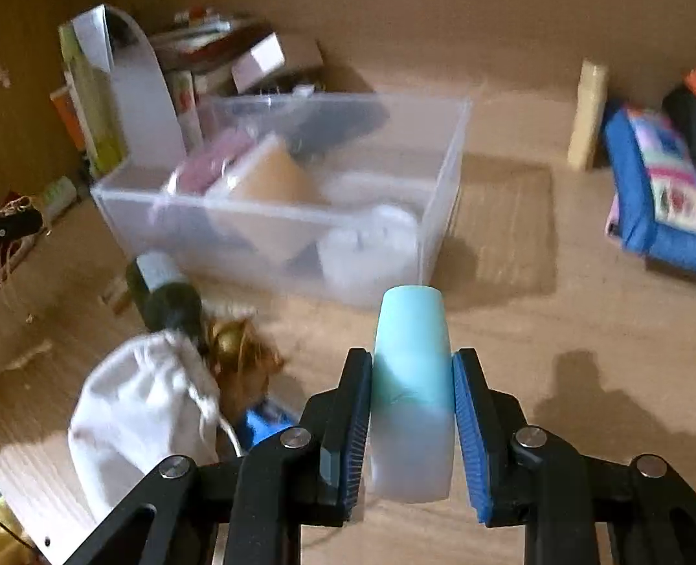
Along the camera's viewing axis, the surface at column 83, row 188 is 43 cm out.
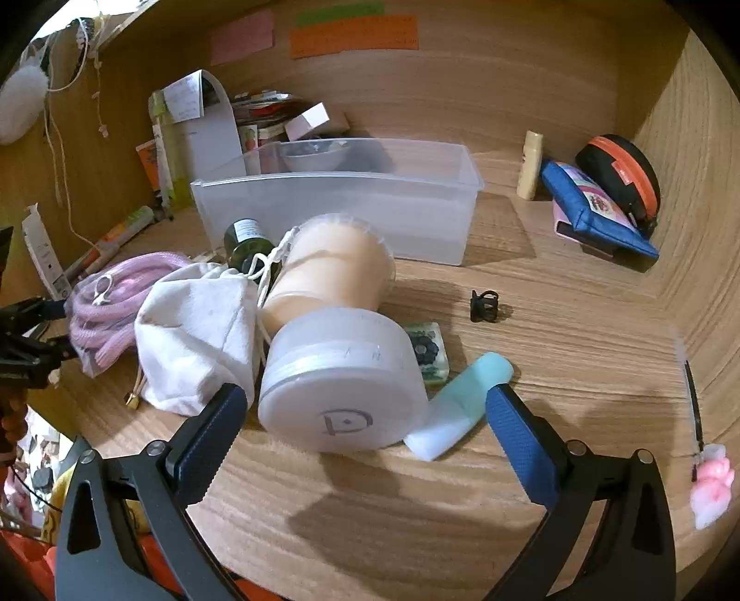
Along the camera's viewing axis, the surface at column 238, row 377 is 11 cm out.
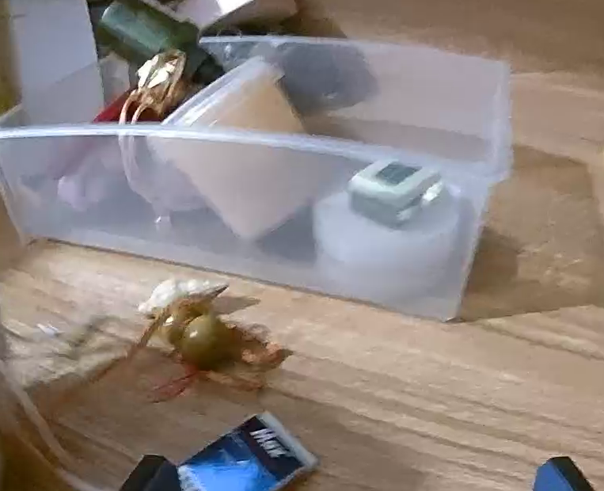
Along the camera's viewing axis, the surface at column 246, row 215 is 20 cm out.
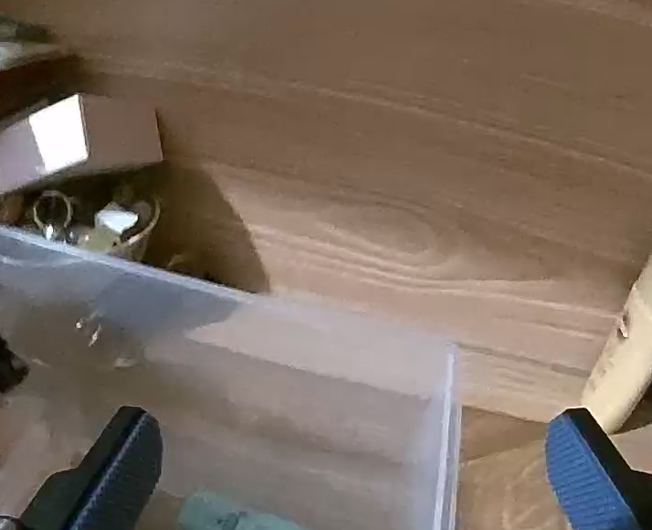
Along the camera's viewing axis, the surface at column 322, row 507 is 22 cm out.
